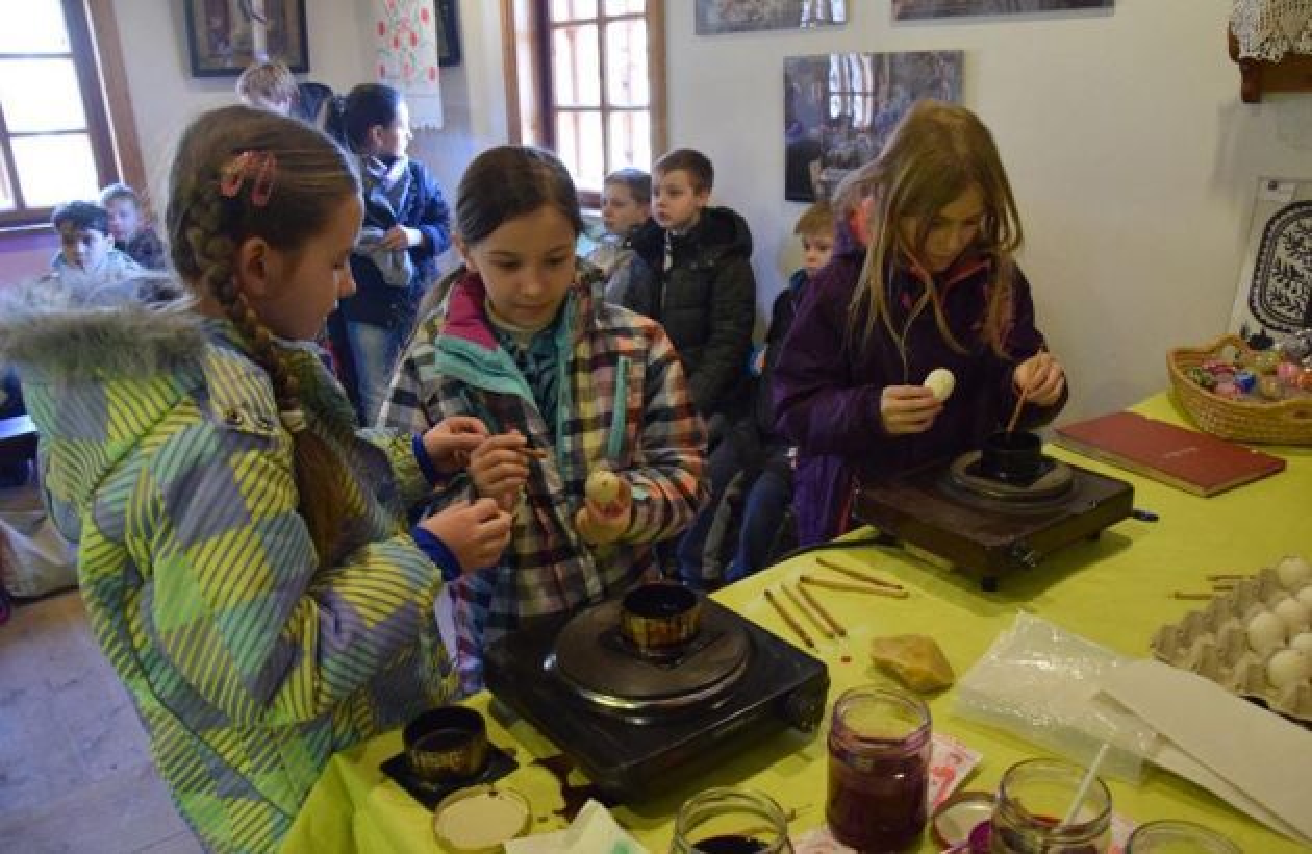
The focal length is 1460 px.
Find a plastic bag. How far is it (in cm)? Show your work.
Location: (1054, 696)
Edges: (986, 655), (1148, 752)
Apparent size = sqrt((1148 - 986)^2 + (752 - 655)^2) = 189 px
Actual size: about 17.4 cm
Depth = focal length * actual size / apparent size = 1460 * 17.4 / 189 = 134.4 cm
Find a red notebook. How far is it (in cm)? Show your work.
Location: (1167, 453)
Edges: (1056, 430), (1281, 469)
Apparent size = sqrt((1281 - 1056)^2 + (469 - 430)^2) = 228 px
Actual size: about 30.0 cm
Depth = focal length * actual size / apparent size = 1460 * 30.0 / 228 = 192.1 cm
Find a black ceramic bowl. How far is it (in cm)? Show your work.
Location: (446, 744)
Edges: (407, 752), (486, 736)
Apparent size = sqrt((486 - 407)^2 + (752 - 736)^2) = 81 px
Actual size: about 6.9 cm
Depth = focal length * actual size / apparent size = 1460 * 6.9 / 81 = 124.4 cm
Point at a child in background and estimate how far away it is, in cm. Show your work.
Location: (548, 405)
Edges: (507, 146), (582, 605)
Apparent size = sqrt((582 - 507)^2 + (605 - 146)^2) = 465 px
Actual size: about 52.9 cm
Depth = focal length * actual size / apparent size = 1460 * 52.9 / 465 = 166.1 cm
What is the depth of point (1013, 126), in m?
2.447
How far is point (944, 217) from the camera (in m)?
1.765
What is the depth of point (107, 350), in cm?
119.2
